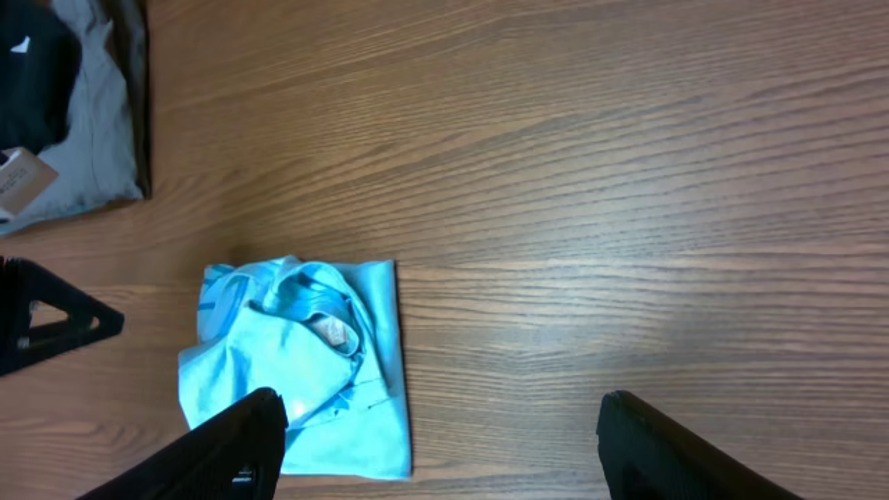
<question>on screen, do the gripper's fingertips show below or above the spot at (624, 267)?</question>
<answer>The gripper's fingertips appear below the spot at (624, 267) in the 2D image.</answer>
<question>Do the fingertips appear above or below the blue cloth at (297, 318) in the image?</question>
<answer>The fingertips appear below the blue cloth at (297, 318) in the image.</answer>
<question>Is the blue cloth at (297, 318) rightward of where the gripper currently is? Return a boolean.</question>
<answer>false</answer>
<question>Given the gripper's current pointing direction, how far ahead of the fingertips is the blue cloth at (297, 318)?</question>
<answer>Around 260 mm to go.</answer>
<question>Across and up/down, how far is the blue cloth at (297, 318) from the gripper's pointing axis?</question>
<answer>It's 127 mm left and 148 mm down.</answer>
